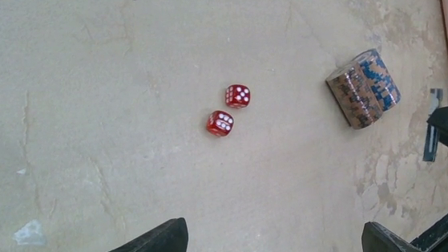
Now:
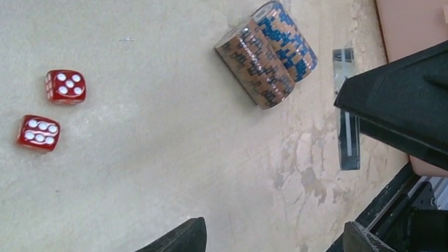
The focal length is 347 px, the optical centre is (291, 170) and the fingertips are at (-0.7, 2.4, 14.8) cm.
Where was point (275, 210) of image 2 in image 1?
[355, 211]
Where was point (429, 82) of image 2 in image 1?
out of view
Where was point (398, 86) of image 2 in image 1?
out of view
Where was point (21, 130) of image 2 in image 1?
[213, 119]
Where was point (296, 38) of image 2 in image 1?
[386, 78]
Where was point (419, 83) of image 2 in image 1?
out of view
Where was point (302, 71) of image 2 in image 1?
[388, 104]
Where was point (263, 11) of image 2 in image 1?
[363, 57]
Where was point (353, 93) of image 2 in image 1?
[438, 116]
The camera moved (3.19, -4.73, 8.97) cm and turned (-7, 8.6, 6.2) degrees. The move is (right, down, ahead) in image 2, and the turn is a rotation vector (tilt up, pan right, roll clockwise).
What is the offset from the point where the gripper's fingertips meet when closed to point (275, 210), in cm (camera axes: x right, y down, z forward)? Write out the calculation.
Match in image 1: (355, 211)
Lens distortion: small
With the camera's turn undone = (355, 211) rotated by (7, -8.6, -6.2) degrees = (304, 164)
Shift in y = 164 - 210 = -46 px
Pixels from centre = 164 - 170 = -6 px
Depth = (focal length * move down - pixels from centre * move ahead) / shift = (347 * (-4.73) - (-6) * 8.97) / (-46) = (-1641.31 - (-53.82)) / (-46) = -1587.49 / (-46) = 34.5 cm
Right of the camera = (x - centre x) * depth / focal length = (275 - 291) * 34.5 / 347 = -1.6 cm
Down from the camera = (y - centre y) * depth / focal length = (210 - 170) * 34.5 / 347 = 4.0 cm
Offset = (right, down, depth) - fingertips = (-1.6, 4.0, 34.5) - (-0.7, 2.4, 14.8) = (-0.9, 1.6, 19.7) cm
Between the fingers? no
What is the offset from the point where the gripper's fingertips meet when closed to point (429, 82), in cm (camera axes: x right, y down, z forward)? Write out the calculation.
Match in image 1: out of view, so can't triangulate
Depth ~ 13.9 cm
Right of the camera = (x - centre x) * depth / focal length = (429 - 291) * 13.9 / 347 = 5.5 cm
Down from the camera = (y - centre y) * depth / focal length = (82 - 170) * 13.9 / 347 = -3.5 cm
Offset = (right, down, depth) - fingertips = (5.5, -3.5, 13.9) - (-0.7, 2.4, 14.8) = (6.2, -5.9, -0.9) cm
Between the fingers? no
